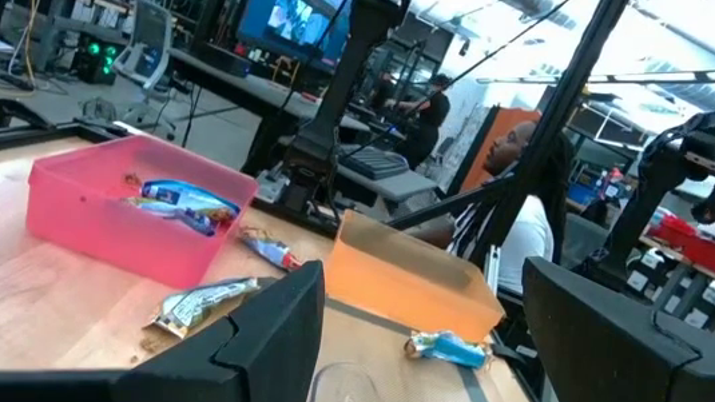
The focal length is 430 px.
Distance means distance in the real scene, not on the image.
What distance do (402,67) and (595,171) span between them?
7.458 feet

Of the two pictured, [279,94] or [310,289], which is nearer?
[310,289]

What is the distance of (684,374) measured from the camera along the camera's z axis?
54mm

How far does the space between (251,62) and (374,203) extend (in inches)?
22.29

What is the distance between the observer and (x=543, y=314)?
0.09 m

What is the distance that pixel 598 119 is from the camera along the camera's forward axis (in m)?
4.40

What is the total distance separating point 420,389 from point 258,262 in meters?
0.26

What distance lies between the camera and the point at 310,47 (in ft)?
4.82

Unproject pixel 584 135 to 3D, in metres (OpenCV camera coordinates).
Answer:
(2.389, -0.689, 4.399)

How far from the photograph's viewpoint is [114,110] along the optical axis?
3.63 metres

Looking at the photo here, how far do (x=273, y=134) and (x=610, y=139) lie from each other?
438.7 cm

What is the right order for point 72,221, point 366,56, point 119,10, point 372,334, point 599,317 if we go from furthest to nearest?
point 119,10 → point 366,56 → point 372,334 → point 72,221 → point 599,317

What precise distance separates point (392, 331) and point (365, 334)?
4.8 centimetres

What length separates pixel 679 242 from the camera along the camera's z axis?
334.1 cm

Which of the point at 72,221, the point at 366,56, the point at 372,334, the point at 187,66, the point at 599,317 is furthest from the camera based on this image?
the point at 187,66

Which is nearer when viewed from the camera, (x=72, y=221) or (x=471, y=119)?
(x=72, y=221)

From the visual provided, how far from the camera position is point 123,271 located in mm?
436

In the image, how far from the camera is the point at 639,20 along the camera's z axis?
153.50 inches

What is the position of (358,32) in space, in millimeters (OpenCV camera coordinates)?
(3, -274, 700)

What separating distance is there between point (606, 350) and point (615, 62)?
16.230ft

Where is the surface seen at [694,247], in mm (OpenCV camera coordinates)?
(2632, 366, 3216)

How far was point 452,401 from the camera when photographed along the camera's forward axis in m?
0.46

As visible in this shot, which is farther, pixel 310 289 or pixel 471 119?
pixel 471 119
